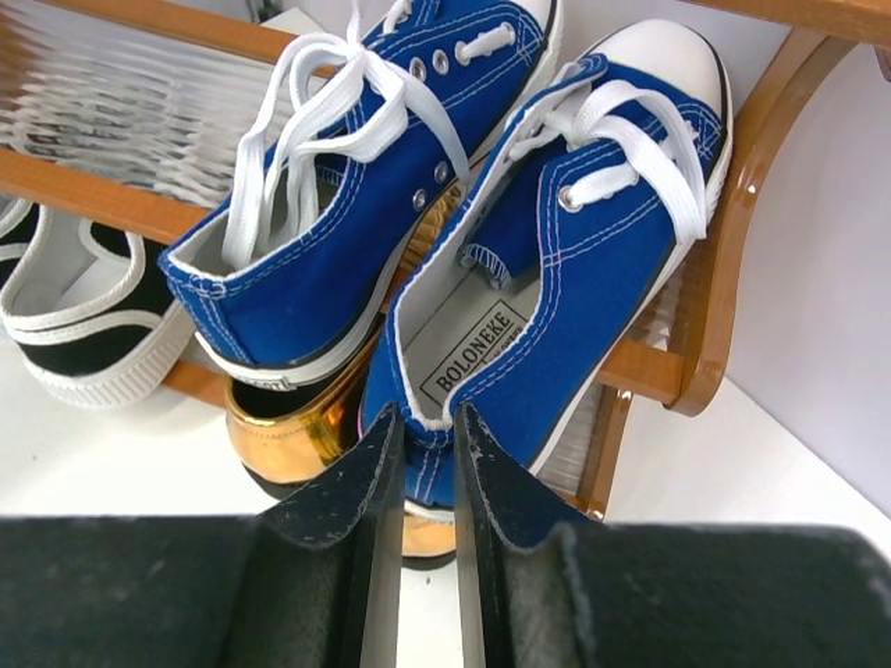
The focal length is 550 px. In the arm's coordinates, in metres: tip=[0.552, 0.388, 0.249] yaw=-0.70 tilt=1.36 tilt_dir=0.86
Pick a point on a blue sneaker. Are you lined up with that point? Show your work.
Blue sneaker: pixel (595, 194)
Spot straight below the gripper: (421, 532)
Error right in the picture ≈ 0.055 m
Error up in the picture ≈ 0.078 m
Picture right, in the arm's axes = (cos(yaw), sin(yaw)) = (cos(-0.70), sin(-0.70)) = (0.765, -0.644)
Picture up, in the arm's axes = (-sin(yaw), cos(yaw)) = (0.644, 0.765)
Move = error right × picture right + error up × picture up = 0.055 × (0.765, -0.644) + 0.078 × (0.644, 0.765) = (0.092, 0.024) m
New position = tip + move = (0.552, 0.388) + (0.092, 0.024) = (0.644, 0.412) m
Length of the move = √(0.092² + 0.024²) = 0.095 m
Lined up (within 0.02 m)? 0.095 ≥ 0.02, so no
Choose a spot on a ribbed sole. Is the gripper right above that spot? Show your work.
Ribbed sole: pixel (125, 383)
Spot straight below the gripper: (421, 532)
Error right in the picture ≈ -0.180 m
Error up in the picture ≈ 0.077 m
Picture right, in the arm's axes = (cos(yaw), sin(yaw)) = (cos(-0.70), sin(-0.70)) = (0.765, -0.644)
Picture up, in the arm's axes = (-sin(yaw), cos(yaw)) = (0.644, 0.765)
Move = error right × picture right + error up × picture up = -0.180 × (0.765, -0.644) + 0.077 × (0.644, 0.765) = (-0.088, 0.175) m
New position = tip + move = (0.552, 0.388) + (-0.088, 0.175) = (0.464, 0.563) m
Length of the move = √((-0.088)² + 0.175²) = 0.196 m
Lined up (within 0.02 m)? 0.196 ≥ 0.02, so no
